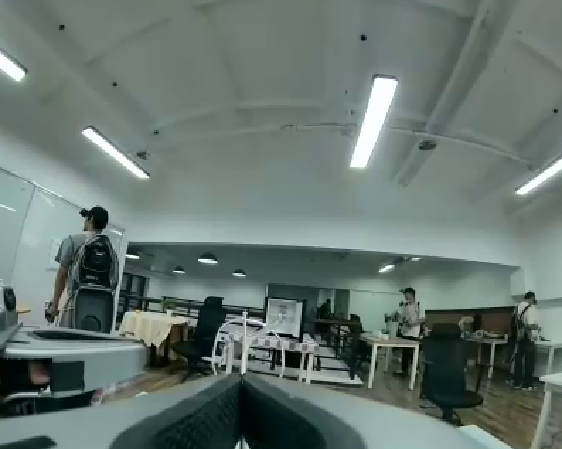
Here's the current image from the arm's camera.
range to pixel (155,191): 4.18 m.
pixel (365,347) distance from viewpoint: 3.95 m.
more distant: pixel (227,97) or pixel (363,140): Pixel (227,97).
